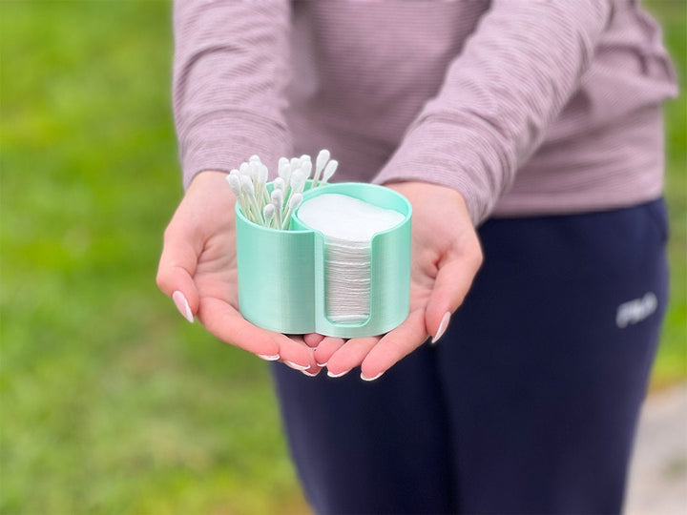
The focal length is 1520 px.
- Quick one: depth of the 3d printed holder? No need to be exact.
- 84 centimetres
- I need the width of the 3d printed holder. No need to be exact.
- 9 centimetres
